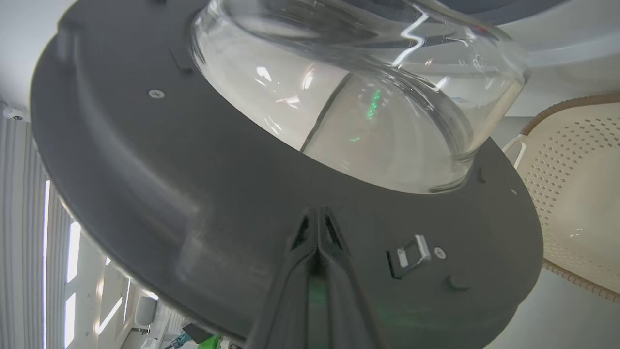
Prompt: Say which is more distant from the camera: the surface at 545,32 or the surface at 538,324.
Response: The surface at 538,324

Prompt: Say which is more distant from the camera: the surface at 564,304 or the surface at 568,51.
Response: The surface at 564,304

Prompt: Say which is more distant from the camera: the surface at 565,36 or the surface at 543,57.
Response: The surface at 543,57

